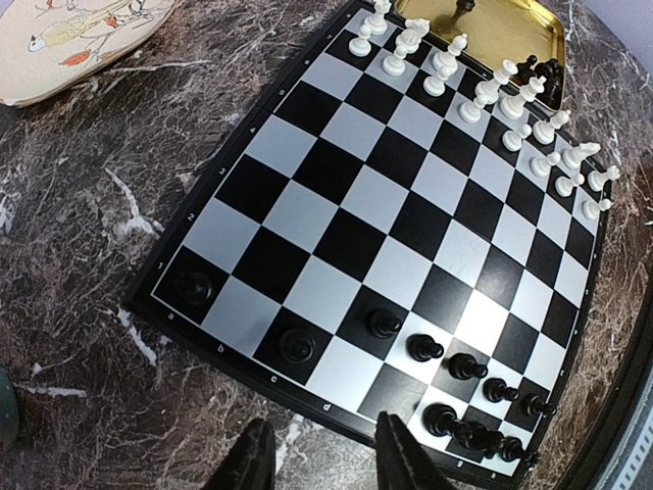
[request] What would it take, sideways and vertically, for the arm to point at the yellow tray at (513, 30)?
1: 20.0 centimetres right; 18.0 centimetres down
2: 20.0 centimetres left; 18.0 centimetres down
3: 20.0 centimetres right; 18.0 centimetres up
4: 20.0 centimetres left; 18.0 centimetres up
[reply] 3
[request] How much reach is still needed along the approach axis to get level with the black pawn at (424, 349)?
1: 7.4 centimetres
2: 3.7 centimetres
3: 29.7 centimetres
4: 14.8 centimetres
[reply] 1
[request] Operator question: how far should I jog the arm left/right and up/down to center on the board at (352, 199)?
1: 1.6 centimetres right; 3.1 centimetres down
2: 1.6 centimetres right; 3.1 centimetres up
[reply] 2
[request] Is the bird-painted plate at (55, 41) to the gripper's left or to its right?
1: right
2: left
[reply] 2
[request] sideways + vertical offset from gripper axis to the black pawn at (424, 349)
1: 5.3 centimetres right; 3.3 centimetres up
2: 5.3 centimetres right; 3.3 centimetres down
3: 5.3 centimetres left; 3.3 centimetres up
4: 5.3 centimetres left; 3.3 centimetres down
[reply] 2
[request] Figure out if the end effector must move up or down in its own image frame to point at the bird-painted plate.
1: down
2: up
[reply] 2
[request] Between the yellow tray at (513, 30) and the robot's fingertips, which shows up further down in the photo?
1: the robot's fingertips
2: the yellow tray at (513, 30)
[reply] 1
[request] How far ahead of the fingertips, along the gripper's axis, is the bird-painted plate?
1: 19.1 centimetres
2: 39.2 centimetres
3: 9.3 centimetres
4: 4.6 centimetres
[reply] 1
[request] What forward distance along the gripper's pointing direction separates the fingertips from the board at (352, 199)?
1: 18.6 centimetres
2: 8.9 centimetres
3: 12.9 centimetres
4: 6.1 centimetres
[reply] 3
